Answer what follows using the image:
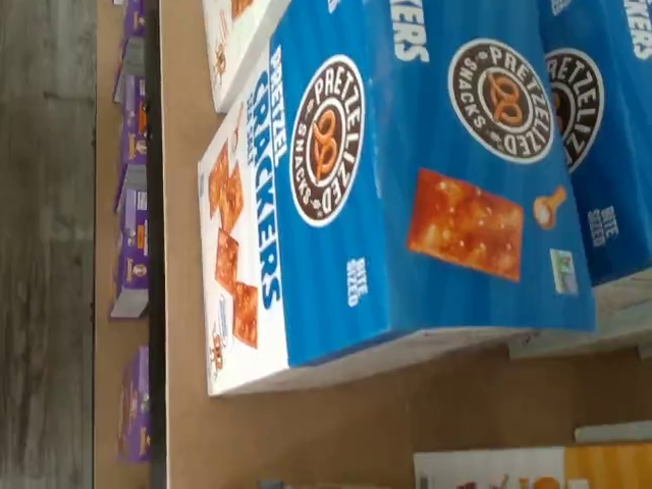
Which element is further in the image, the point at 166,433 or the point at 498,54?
the point at 166,433

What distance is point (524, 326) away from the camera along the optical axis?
169 mm

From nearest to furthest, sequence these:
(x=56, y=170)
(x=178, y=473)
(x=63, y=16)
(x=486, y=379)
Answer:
1. (x=178, y=473)
2. (x=486, y=379)
3. (x=56, y=170)
4. (x=63, y=16)

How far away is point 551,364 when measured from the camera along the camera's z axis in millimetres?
443

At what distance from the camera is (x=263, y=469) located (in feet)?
1.12

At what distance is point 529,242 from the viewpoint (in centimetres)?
17.5

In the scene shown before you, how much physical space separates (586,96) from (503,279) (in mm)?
107

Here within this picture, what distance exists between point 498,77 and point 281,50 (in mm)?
96

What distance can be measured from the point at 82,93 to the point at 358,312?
1.11 meters

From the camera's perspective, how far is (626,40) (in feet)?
0.74

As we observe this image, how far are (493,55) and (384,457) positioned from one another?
260mm

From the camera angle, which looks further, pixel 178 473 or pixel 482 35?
pixel 178 473

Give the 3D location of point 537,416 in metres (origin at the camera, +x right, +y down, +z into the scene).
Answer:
(0.139, 0.110, 0.425)

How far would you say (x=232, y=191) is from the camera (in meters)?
0.30

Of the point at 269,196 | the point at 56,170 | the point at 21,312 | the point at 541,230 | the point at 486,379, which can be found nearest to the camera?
the point at 541,230

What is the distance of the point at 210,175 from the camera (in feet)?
1.12

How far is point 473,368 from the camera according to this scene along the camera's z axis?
41.7cm

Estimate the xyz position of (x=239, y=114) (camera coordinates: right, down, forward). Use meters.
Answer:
(-0.046, -0.068, 0.296)

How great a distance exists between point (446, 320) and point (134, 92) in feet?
2.64

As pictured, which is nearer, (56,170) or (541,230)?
(541,230)

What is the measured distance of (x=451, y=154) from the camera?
0.17m

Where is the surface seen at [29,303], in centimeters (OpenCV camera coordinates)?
(-48.8, 7.5, 98.8)

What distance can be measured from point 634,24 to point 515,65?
0.217ft
